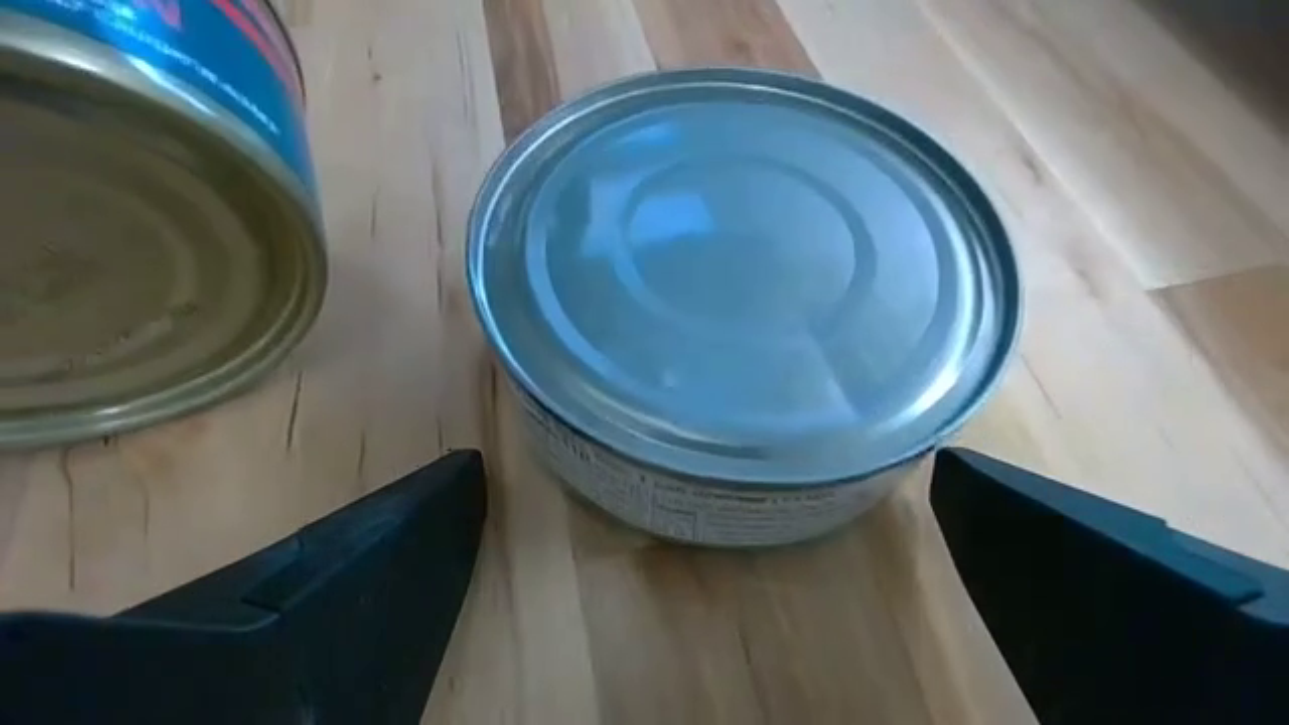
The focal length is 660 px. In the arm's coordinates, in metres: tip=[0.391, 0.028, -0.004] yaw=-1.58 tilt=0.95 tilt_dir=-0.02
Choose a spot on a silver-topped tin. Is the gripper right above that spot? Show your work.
Silver-topped tin: at (748, 303)
Spot straight below the gripper: (716, 473)
Offset right in the image ≈ 0.003 m
Offset up in the image ≈ 0.015 m
Image right, in the arm's axes = (cos(yaw), sin(yaw)) = (cos(-1.58), sin(-1.58)) = (-0.009, -1.000)
Image up, in the arm's axes = (-sin(yaw), cos(yaw)) = (1.000, -0.009)
Move = offset right × image right + offset up × image up = 0.003 × (-0.009, -1.000) + 0.015 × (1.000, -0.009) = (0.015, -0.003) m
Target = tip + move = (0.391, 0.028) + (0.015, -0.003) = (0.406, 0.025) m
Distance to move = √(0.015² + (-0.003)²) = 0.015 m
Lined up (within 0.02 m)? 0.015 < 0.02, so yes
